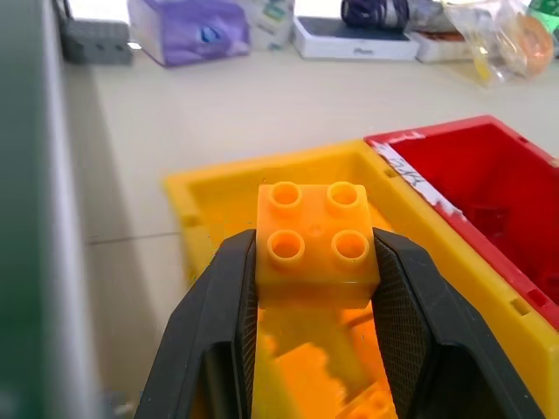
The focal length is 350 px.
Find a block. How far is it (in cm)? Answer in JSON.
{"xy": [315, 250], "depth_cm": 9.1}
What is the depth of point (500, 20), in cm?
52.7
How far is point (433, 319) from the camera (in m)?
0.062
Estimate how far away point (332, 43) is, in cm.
46.9
